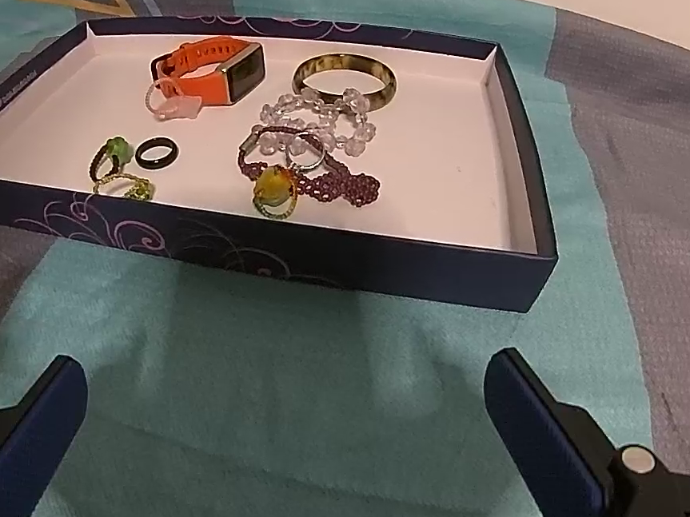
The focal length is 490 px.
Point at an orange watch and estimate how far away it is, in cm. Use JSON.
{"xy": [237, 57], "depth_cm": 27.1}
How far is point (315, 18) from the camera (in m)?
0.357
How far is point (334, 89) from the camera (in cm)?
28.8
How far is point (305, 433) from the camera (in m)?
0.143
